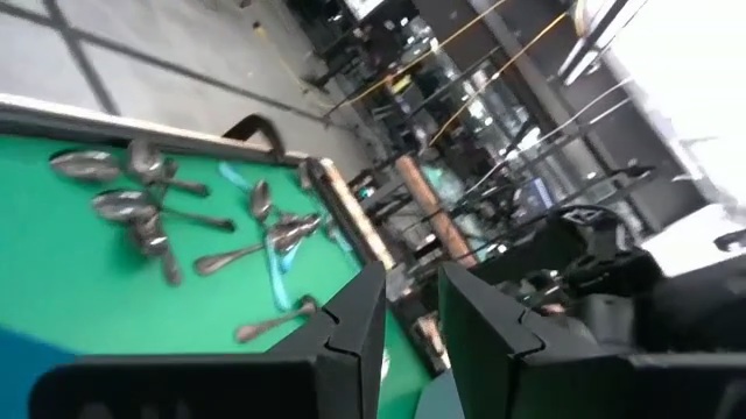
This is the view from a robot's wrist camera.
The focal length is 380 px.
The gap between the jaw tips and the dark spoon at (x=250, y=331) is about 345 millimeters.
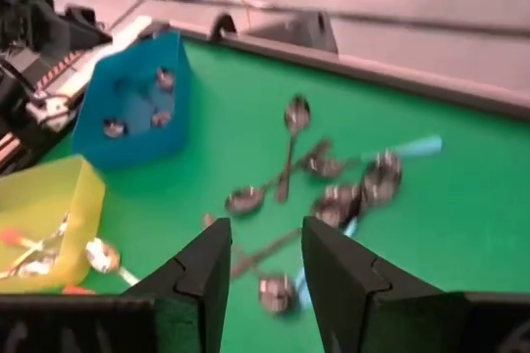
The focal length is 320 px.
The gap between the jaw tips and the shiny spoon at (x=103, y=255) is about 387 millimeters.
